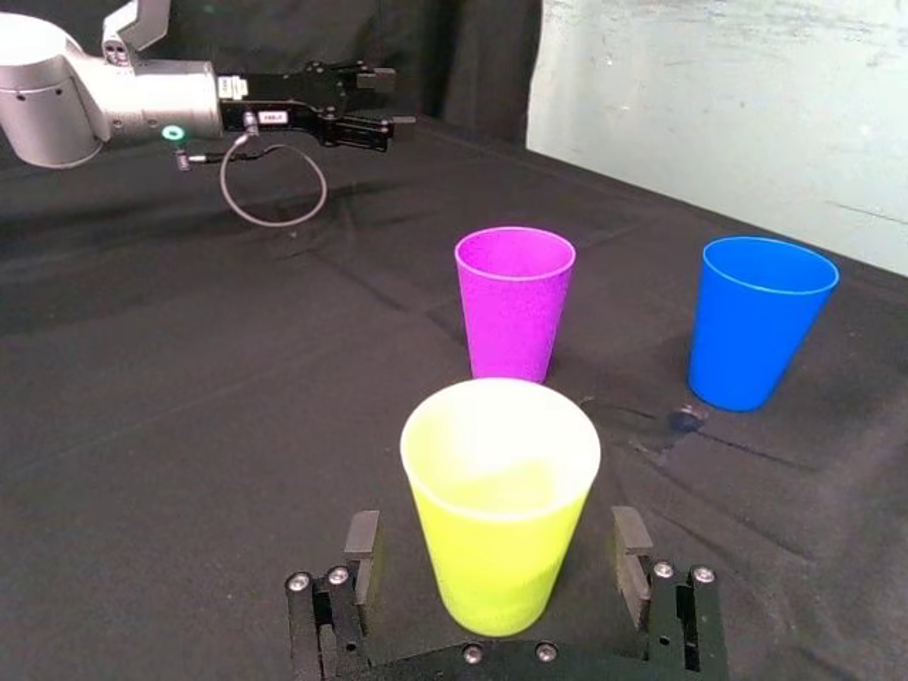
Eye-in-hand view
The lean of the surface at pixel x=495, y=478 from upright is 15°.
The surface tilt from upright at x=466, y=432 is 11°.
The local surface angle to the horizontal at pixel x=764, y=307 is 82°.
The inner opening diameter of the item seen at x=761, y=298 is 5.9 cm.
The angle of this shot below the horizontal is 35°.
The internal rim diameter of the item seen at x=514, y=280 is 6.0 cm.
